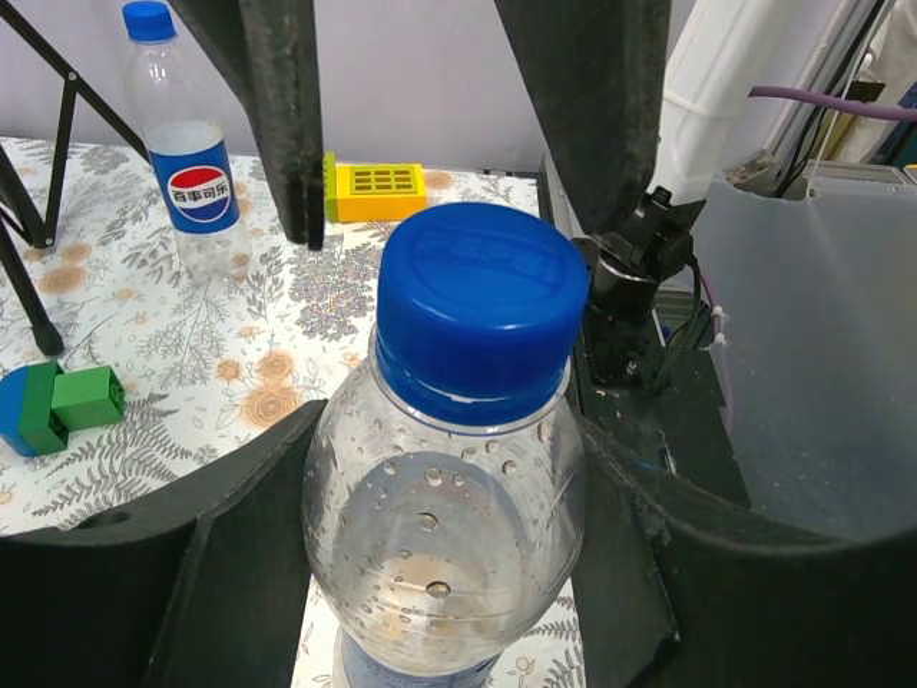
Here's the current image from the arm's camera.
Query: Along the camera's depth axis, is the floral table cover located at (x=215, y=361) farther or closer than the plain blue cap located at (x=482, y=285)?
Result: farther
Query: Considering the gripper fingers open to 6.1cm, is the plain blue cap located at (x=482, y=285) narrow enough to fit between them?
Result: Yes.
Query: To be centred horizontally in the shot, must the floral table cover located at (x=215, y=361) move to the right or to the left?
Result: right
